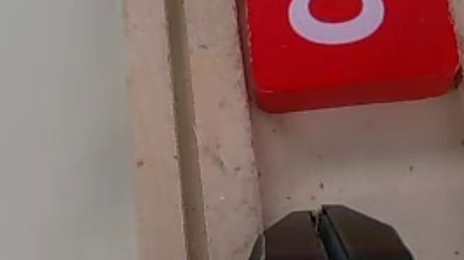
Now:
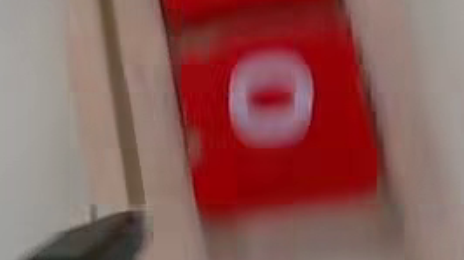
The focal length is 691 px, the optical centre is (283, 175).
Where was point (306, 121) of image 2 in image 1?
moved
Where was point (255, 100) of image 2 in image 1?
moved
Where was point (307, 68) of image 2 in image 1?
moved
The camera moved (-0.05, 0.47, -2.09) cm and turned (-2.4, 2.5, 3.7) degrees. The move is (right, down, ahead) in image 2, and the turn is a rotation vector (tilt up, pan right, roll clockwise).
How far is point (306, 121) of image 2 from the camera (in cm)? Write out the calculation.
Same point in image 1: it moved, so can't triangulate
Depth by eye ≈ 11.4 cm
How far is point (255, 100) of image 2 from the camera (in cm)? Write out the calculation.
Same point in image 1: it moved, so can't triangulate
Depth by eye ≈ 11.6 cm
